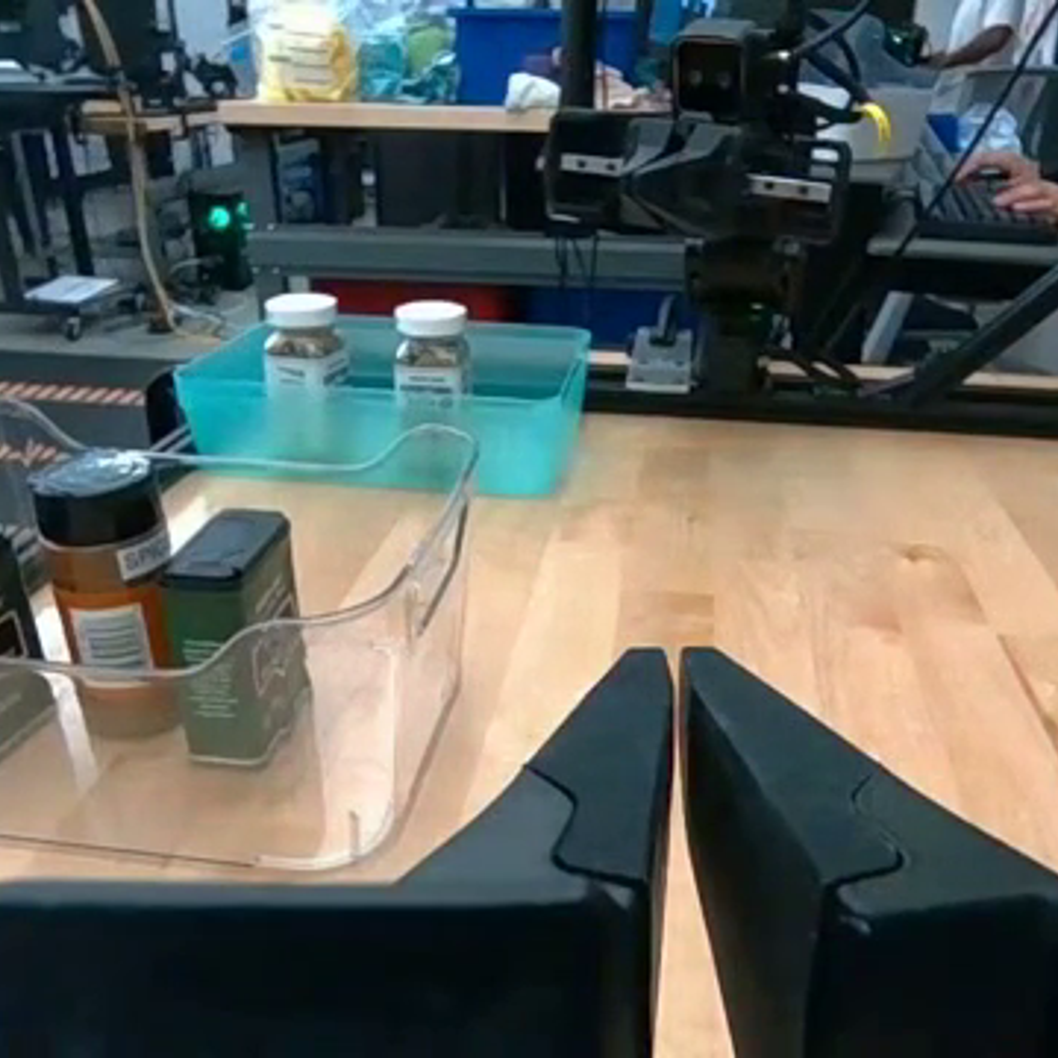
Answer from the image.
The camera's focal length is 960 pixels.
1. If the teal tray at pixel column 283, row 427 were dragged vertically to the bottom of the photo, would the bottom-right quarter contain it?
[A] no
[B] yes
[A]
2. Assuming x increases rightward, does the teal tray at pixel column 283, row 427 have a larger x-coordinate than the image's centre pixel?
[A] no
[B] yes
[A]
